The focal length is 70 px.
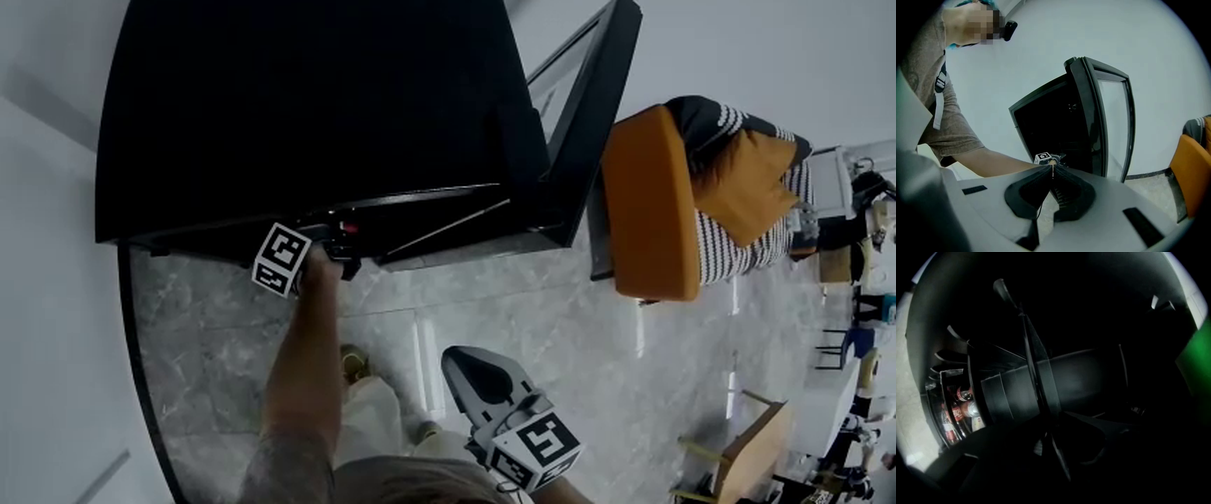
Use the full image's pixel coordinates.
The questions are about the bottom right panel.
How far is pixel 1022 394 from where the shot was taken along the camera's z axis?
283 millimetres

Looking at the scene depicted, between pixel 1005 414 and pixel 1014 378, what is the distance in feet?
0.60

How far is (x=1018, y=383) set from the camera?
283mm

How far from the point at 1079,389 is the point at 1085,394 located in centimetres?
3.2

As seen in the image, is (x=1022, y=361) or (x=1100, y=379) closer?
(x=1022, y=361)

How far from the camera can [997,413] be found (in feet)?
0.95

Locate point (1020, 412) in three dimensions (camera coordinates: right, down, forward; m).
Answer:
(-0.140, 0.152, 0.286)

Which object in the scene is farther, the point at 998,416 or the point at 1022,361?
the point at 998,416

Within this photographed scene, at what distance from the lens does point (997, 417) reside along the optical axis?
29.0cm

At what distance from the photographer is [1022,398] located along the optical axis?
0.932 ft

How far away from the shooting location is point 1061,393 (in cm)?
27.9

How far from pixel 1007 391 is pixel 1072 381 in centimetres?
27.5

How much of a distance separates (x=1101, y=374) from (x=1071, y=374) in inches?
4.95

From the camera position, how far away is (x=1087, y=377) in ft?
0.89

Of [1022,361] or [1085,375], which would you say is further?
[1085,375]

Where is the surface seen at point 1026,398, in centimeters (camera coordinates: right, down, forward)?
(-11.0, 8.7, 28.3)

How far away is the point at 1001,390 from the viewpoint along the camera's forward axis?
0.29 m
